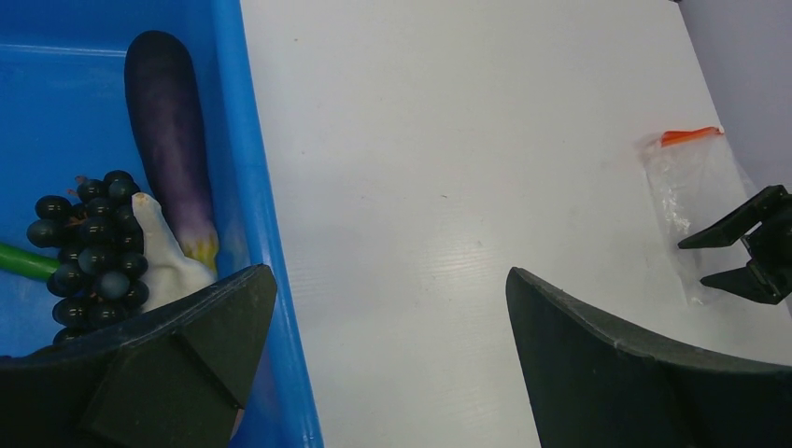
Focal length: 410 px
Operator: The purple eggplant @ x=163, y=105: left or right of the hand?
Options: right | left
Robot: left
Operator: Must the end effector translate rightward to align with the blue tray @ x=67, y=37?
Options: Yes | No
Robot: No
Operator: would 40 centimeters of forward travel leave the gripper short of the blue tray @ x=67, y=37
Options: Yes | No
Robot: No
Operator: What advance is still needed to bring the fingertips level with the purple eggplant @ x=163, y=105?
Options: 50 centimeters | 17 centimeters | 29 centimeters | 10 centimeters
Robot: 17 centimeters
